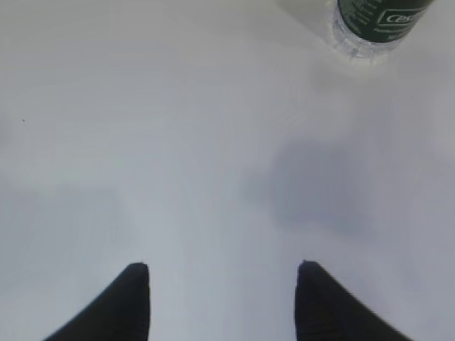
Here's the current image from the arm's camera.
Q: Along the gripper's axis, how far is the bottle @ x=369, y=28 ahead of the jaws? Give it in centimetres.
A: The approach depth from the fingertips to the bottle @ x=369, y=28 is about 21.4 cm.
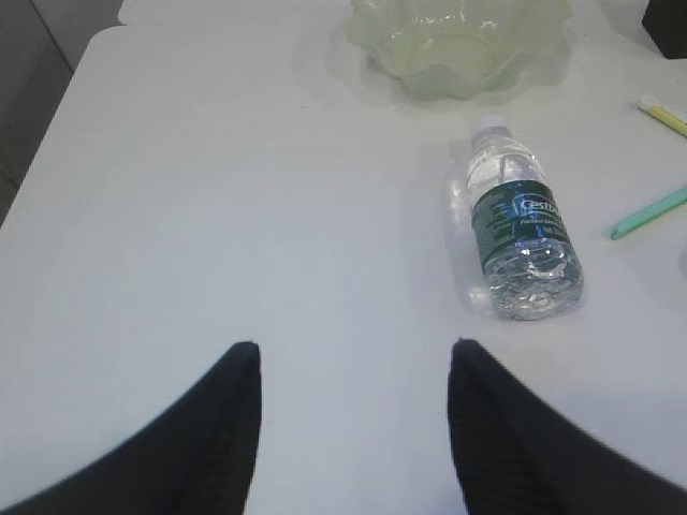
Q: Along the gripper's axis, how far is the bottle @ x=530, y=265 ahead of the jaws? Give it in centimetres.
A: The approach depth from the fingertips to the bottle @ x=530, y=265 is about 20.9 cm.
